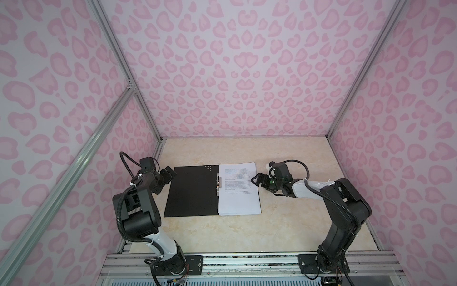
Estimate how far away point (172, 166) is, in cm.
108.4
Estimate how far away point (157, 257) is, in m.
0.609
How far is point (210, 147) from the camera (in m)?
1.184
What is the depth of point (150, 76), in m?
0.941
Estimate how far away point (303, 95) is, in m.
1.030
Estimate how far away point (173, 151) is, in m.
1.175
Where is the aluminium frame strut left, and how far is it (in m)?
(66, 181), 0.563 m
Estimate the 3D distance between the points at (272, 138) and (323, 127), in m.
0.355
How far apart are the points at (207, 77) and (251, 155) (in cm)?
52.4
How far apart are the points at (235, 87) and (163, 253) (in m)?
0.841
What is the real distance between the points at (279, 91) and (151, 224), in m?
0.895
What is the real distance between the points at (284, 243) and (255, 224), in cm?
14.7
